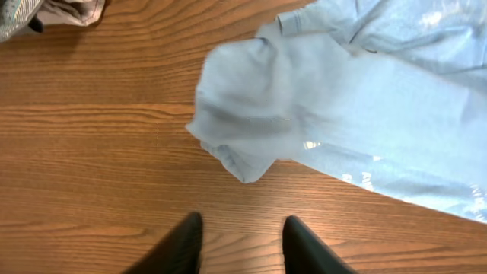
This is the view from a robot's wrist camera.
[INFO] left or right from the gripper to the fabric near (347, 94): right
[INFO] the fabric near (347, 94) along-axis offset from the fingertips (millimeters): 177
